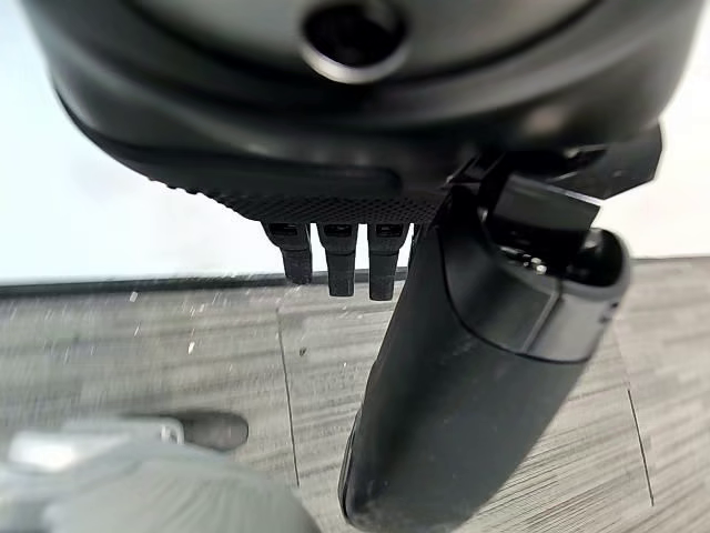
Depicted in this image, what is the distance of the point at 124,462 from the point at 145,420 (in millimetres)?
399

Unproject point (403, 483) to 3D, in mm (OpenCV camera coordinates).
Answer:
(8, 51, 84)

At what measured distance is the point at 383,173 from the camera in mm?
55

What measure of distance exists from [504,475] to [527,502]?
75.7 centimetres

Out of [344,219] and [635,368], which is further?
[635,368]

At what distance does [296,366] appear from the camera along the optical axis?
0.56m

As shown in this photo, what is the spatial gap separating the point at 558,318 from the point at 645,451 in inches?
44.08

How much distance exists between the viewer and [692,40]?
49mm

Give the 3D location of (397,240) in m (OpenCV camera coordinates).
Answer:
(0.010, -0.014, 0.120)

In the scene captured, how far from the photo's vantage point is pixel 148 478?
13.4cm

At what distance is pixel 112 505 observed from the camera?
0.11 meters

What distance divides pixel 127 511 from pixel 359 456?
8.8 cm

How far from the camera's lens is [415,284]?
0.224 ft

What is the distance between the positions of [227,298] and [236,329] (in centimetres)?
5.2

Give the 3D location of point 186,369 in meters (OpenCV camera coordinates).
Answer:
(-0.274, 0.134, 0.502)

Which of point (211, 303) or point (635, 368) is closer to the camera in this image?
point (211, 303)

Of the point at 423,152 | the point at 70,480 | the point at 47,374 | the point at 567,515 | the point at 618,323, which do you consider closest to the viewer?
the point at 423,152

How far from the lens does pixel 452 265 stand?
0.06 m

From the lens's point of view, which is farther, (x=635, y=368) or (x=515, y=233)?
(x=635, y=368)

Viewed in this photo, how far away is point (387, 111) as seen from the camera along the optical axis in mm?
46

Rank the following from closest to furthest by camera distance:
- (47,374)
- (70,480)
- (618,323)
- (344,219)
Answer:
1. (344,219)
2. (70,480)
3. (47,374)
4. (618,323)

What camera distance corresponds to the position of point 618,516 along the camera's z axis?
76.1 cm
